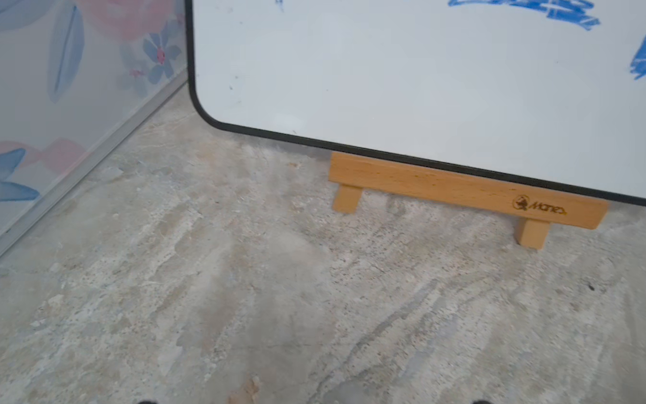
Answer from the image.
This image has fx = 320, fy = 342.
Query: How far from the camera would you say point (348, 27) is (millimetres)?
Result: 212 mm.
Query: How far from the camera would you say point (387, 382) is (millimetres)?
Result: 193 mm.
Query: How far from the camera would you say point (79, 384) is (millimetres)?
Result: 176 mm.
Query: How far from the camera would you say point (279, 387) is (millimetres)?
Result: 185 mm.
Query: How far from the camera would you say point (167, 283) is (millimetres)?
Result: 220 mm.
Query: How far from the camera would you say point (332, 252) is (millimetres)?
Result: 249 mm.
